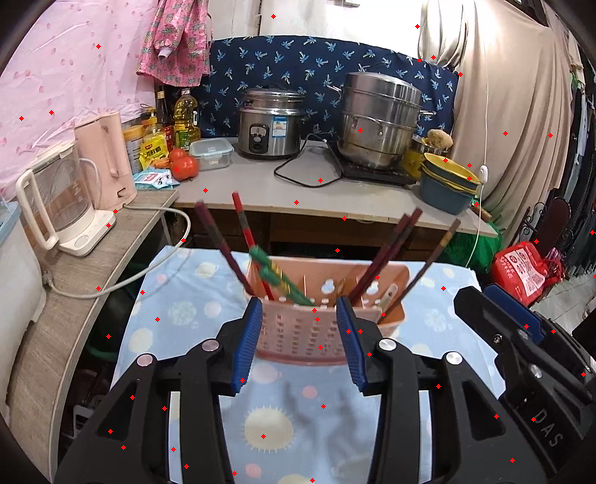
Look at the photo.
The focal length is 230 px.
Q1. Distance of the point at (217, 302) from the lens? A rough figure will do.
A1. 36 centimeters.

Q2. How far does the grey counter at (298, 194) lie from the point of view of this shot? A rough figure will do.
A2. 62 centimeters.

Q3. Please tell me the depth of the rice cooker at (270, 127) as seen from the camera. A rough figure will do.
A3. 70 centimeters.

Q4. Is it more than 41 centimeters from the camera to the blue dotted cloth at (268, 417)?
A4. No.

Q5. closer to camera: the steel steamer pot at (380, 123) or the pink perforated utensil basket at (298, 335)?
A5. The pink perforated utensil basket.

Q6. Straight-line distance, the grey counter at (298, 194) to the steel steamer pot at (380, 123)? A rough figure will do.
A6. 34 centimeters.

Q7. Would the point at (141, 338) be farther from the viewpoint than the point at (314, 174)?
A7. No.

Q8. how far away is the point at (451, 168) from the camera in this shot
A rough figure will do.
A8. 70 centimeters.

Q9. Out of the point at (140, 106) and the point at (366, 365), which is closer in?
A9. The point at (366, 365).

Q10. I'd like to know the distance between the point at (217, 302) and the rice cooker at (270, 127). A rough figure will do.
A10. 60 centimeters.

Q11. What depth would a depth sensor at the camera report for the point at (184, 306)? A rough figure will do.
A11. 34 centimeters.

